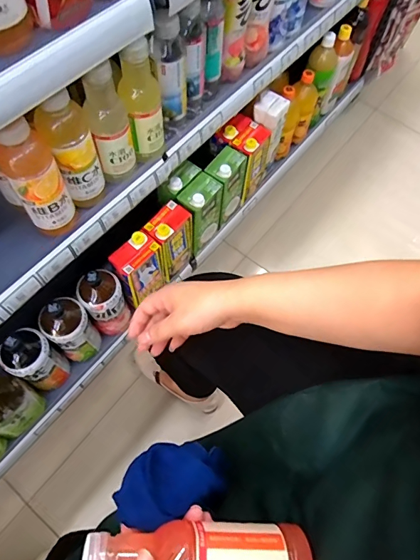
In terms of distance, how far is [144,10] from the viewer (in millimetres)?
464

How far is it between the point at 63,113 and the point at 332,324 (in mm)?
413

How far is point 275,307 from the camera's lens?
401mm

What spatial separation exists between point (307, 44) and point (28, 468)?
1.128 m

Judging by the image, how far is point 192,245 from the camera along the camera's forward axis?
0.924 m

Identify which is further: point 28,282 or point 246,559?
point 28,282

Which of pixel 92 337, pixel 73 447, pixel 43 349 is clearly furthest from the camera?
pixel 73 447

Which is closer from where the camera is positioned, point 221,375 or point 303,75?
point 221,375

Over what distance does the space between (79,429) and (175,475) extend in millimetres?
631

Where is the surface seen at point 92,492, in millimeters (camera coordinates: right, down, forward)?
(-260, 471, 882)

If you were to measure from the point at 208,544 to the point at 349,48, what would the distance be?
1.180m

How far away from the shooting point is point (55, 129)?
0.507m

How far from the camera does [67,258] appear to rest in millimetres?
624

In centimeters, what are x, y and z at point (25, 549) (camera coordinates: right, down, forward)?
(-38.0, 55.4, 81.7)

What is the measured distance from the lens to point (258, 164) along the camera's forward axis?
3.227 feet

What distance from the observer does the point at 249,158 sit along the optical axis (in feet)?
3.004

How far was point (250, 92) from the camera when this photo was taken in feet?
2.620

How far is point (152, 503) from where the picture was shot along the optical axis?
35.6 centimetres

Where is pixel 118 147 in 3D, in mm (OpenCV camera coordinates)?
(-137, -199, 597)

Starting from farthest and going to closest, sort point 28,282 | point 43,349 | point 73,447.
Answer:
point 73,447, point 43,349, point 28,282

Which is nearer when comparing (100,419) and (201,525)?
(201,525)

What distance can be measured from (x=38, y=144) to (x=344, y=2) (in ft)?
2.786

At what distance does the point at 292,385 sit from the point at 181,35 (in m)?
0.529
